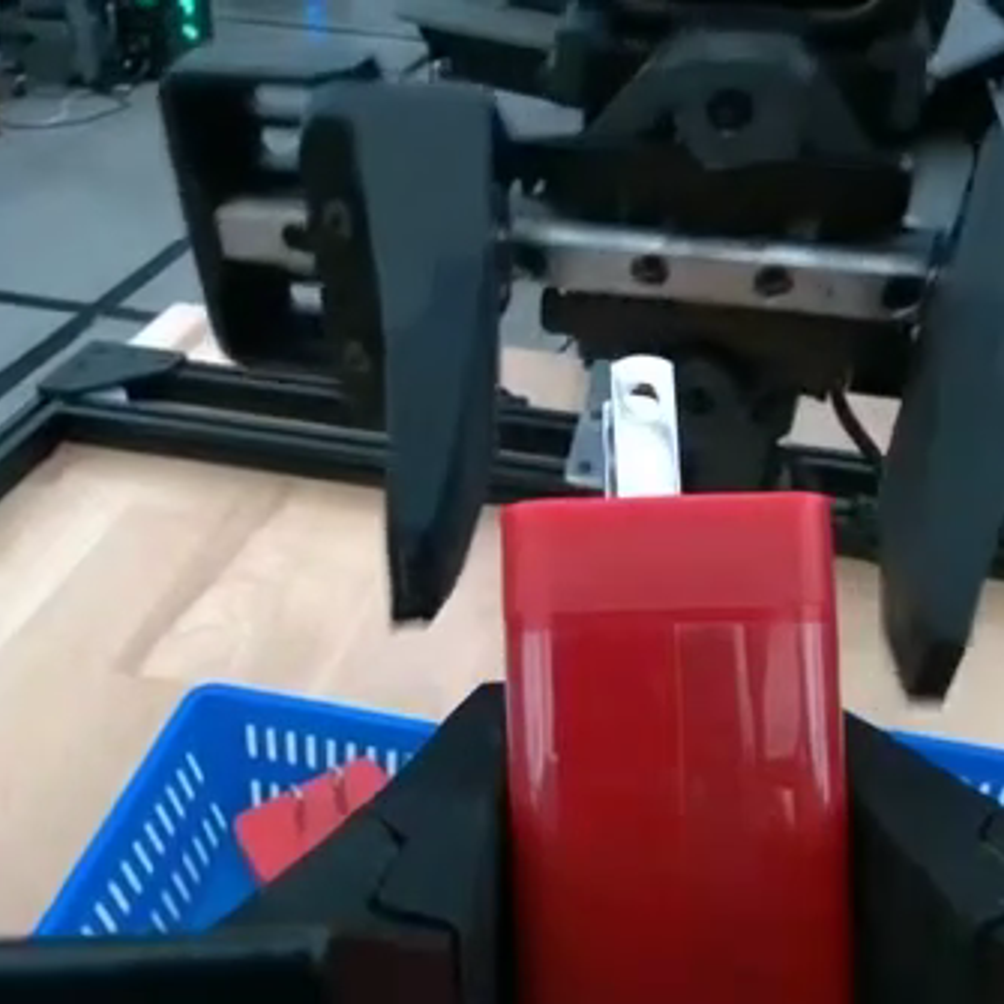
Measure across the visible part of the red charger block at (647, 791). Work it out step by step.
True span: about 2.7 cm
Opposite edges: (512, 797), (844, 783)
Apparent span = sqrt((844 - 512)^2 + (797 - 783)^2) = 332 px
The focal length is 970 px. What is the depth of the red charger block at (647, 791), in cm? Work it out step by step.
Depth = focal length * true span / apparent span = 970 * 2.7 / 332 = 7.9 cm
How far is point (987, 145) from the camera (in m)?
0.13
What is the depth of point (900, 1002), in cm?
7.0
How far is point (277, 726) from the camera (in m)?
0.32
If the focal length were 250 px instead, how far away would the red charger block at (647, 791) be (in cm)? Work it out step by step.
Depth = focal length * true span / apparent span = 250 * 2.7 / 332 = 2.0 cm
